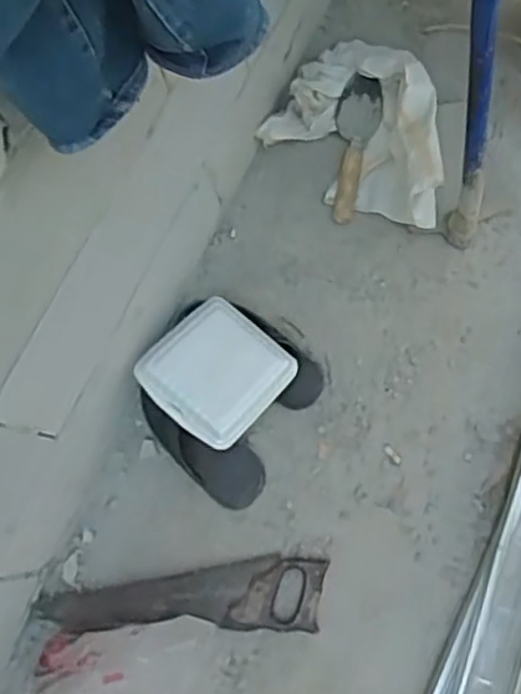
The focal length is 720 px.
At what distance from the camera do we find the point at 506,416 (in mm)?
1175

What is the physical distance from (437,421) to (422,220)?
1.073 ft

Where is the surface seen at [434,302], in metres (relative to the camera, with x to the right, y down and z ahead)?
(0.301, -0.075, 1.226)

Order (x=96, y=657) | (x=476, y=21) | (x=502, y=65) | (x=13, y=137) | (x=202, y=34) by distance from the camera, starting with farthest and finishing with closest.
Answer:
(x=502, y=65) → (x=96, y=657) → (x=476, y=21) → (x=13, y=137) → (x=202, y=34)

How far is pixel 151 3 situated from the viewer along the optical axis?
1.653 feet

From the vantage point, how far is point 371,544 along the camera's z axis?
1.158 metres

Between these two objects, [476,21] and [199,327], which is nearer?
[476,21]

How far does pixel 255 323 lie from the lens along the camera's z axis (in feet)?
3.896

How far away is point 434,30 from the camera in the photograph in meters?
1.334

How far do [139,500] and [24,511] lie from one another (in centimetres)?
18.8

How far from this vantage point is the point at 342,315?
4.083 feet

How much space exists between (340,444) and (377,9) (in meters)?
0.864

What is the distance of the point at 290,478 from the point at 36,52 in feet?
2.689

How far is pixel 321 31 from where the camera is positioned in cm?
137.5

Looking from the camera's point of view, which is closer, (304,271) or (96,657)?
(96,657)

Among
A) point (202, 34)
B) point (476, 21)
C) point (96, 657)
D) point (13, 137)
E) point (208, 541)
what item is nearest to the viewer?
point (202, 34)

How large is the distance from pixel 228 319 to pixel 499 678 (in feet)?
2.094

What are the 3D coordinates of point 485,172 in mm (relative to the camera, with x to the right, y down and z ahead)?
(415, -319, 1258)

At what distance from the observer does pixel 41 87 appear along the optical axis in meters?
0.550

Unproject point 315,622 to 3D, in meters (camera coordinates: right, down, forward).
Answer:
(0.087, 0.388, 1.142)

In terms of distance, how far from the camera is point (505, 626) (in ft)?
3.544

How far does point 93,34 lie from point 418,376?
823 millimetres

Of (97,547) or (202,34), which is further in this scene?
(97,547)
